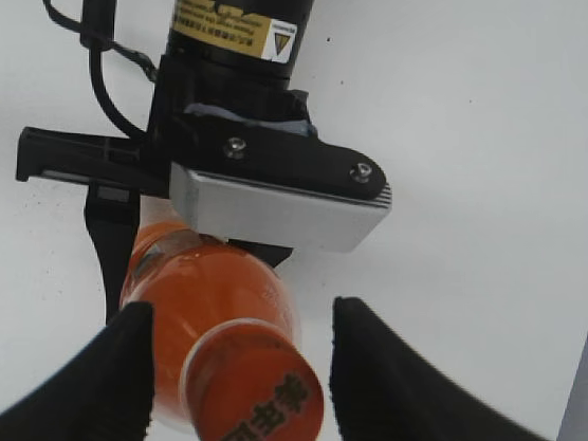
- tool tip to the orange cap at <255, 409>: 0.6 inches
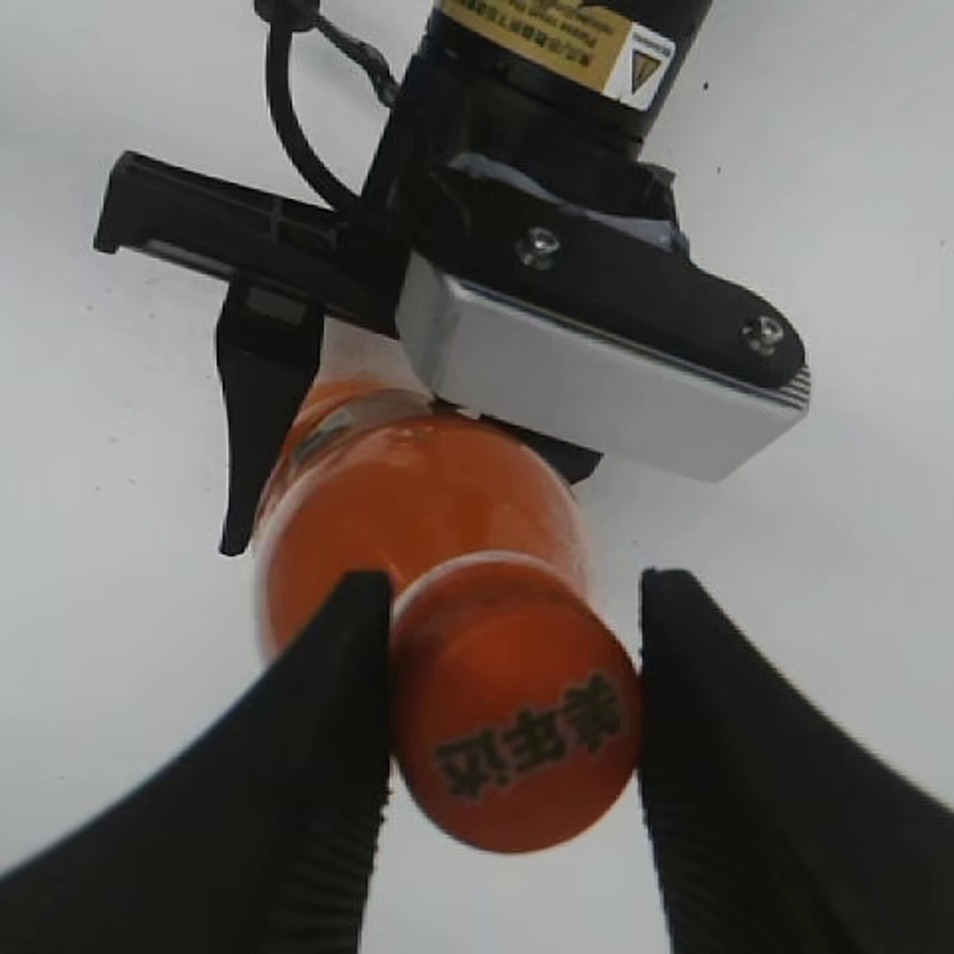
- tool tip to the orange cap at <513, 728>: 0.6 inches
